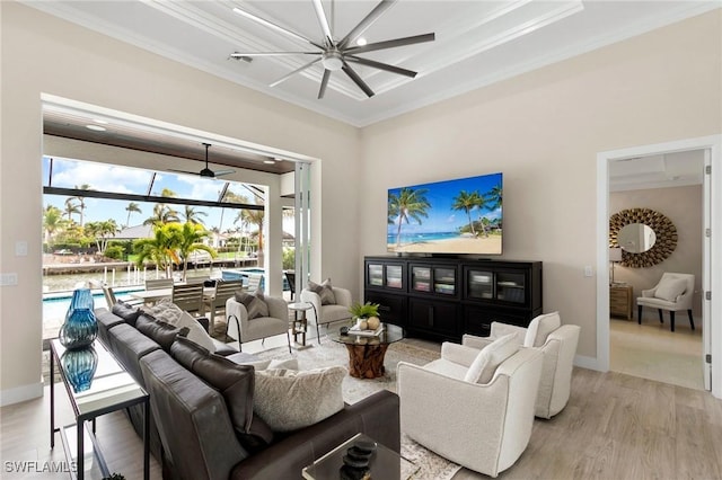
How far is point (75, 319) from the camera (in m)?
2.145
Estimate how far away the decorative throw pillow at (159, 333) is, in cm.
215.2
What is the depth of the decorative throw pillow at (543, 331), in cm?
277.0
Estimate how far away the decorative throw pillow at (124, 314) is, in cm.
273.6
